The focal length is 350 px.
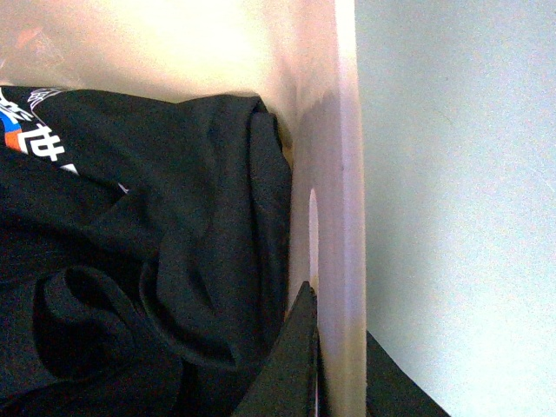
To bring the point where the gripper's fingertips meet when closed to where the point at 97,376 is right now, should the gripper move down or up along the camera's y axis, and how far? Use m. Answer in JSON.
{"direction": "down", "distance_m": 0.073}

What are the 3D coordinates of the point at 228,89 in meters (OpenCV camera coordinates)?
(-0.028, -0.070, 0.194)

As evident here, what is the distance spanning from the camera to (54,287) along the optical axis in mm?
197

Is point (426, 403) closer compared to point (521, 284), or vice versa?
point (426, 403)

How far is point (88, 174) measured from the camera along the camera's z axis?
0.216 meters

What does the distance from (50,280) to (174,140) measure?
0.109 meters

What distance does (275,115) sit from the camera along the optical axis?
18.5 cm

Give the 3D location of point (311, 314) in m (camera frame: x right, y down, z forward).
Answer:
(0.008, 0.025, 0.083)

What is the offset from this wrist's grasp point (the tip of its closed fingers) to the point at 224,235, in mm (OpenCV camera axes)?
(-35, -11, 73)

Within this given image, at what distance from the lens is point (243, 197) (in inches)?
6.92

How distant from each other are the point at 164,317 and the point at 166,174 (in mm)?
79

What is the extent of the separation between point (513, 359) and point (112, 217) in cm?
28.7

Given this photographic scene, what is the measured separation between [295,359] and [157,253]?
0.157 meters

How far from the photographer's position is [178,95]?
0.677 ft

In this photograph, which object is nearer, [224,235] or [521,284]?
[224,235]

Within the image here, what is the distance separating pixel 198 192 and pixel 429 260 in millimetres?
176

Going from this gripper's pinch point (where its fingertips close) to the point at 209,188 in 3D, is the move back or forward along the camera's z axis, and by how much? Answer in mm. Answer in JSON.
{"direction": "forward", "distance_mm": 88}

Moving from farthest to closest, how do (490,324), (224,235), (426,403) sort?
(490,324) > (224,235) > (426,403)

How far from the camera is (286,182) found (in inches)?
6.89

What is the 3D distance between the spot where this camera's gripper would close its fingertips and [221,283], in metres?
0.081

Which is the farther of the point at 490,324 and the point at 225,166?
the point at 490,324

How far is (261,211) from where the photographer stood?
17.5 centimetres

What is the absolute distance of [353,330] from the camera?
0.213 ft

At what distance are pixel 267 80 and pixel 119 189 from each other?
0.116 m

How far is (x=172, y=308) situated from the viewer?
0.189 m

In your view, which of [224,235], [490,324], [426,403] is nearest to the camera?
[426,403]

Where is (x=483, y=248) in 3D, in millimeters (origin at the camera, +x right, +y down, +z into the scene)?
(152, 27, 255)
